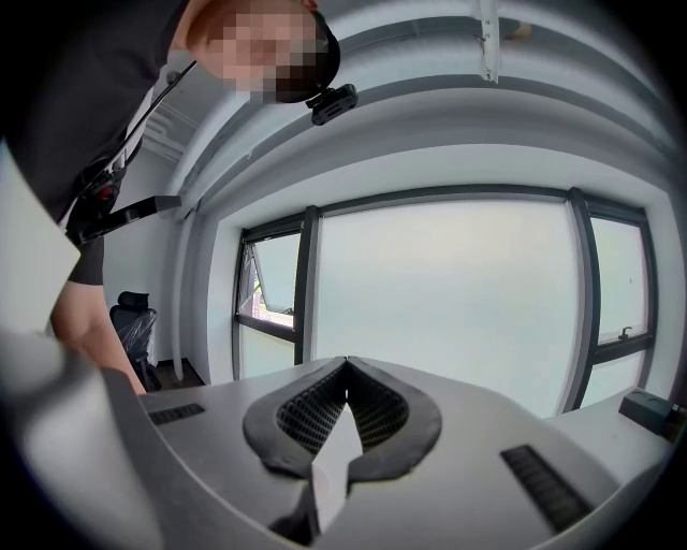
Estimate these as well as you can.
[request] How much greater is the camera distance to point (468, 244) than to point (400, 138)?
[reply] 6.1 in
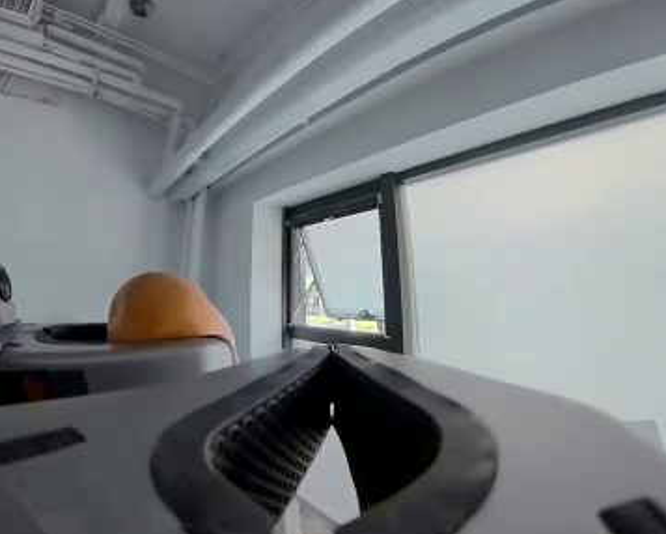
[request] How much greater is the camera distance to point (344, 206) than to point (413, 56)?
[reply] 34.5 in
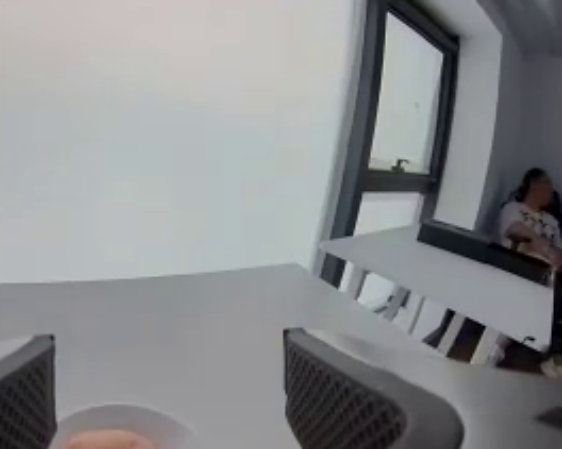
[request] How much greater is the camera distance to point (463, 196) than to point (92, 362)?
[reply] 60.0 in
